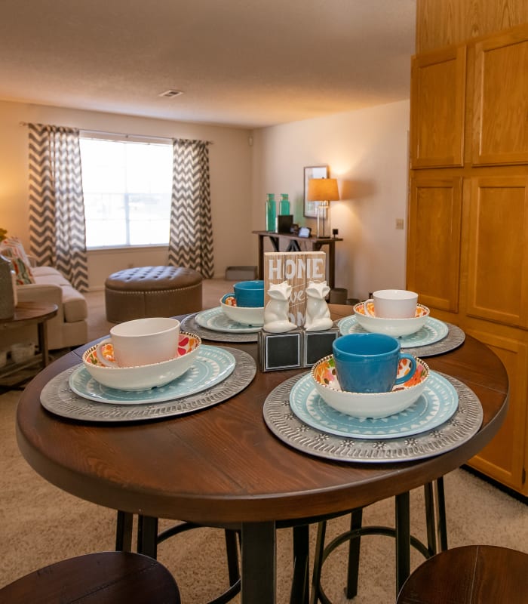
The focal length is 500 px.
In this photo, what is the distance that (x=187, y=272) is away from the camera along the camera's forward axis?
17.1 feet

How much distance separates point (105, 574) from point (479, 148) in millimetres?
1926

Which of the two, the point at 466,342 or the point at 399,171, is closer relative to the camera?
the point at 466,342

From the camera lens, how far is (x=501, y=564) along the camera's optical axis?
0.93 metres

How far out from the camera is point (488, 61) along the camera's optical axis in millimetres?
1916

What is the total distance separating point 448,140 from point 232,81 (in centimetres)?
303

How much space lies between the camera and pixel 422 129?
7.27 feet

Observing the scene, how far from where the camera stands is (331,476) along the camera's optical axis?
2.18ft

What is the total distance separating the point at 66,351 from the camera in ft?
13.7

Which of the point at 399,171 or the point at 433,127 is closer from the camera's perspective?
the point at 433,127

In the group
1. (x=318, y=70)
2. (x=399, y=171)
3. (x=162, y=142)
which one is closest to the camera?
(x=318, y=70)

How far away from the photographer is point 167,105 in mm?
5797

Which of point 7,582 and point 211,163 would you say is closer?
point 7,582

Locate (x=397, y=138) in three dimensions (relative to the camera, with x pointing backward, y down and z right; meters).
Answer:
(-5.41, -1.77, 1.45)

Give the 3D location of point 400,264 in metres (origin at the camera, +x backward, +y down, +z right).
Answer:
(-5.54, -0.41, 1.51)

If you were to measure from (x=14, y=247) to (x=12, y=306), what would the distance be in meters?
1.57

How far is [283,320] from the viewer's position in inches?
42.4

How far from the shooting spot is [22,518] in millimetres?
1993

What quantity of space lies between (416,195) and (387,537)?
1.46 m

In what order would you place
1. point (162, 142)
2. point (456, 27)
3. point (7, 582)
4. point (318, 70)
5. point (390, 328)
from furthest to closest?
1. point (162, 142)
2. point (318, 70)
3. point (456, 27)
4. point (7, 582)
5. point (390, 328)

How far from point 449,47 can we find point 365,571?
2.02 m

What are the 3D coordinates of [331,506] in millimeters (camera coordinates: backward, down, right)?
(-648, 265, 87)

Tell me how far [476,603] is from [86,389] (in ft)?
2.53
